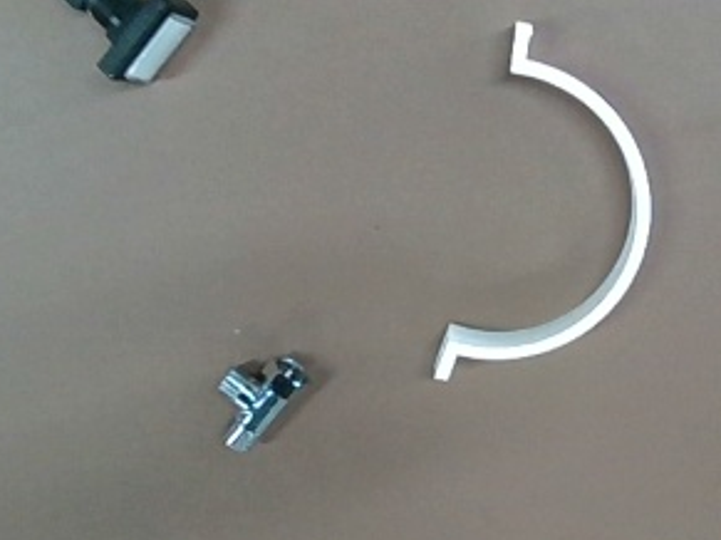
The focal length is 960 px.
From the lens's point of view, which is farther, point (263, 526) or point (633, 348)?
point (263, 526)

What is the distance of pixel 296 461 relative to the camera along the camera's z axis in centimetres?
56.6

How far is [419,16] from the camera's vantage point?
0.499 m

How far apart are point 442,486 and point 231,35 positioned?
27.6 cm

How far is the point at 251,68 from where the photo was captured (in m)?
0.519

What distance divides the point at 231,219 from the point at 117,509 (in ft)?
0.626

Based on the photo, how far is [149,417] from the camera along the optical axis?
572 mm

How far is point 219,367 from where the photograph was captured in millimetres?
560

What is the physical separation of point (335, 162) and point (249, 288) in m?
0.087

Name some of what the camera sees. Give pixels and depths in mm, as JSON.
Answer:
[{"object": "black-and-silver flat-headed switch", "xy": [135, 18], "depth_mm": 495}]

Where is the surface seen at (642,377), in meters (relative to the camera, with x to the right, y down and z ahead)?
(0.159, 0.061, 0.523)

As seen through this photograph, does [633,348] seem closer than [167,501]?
Yes

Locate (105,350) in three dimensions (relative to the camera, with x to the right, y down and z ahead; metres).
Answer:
(-0.142, 0.046, 0.567)

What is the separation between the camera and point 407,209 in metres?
0.523

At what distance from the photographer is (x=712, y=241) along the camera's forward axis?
500 mm

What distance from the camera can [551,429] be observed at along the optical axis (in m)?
0.538

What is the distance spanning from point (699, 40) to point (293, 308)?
0.858ft
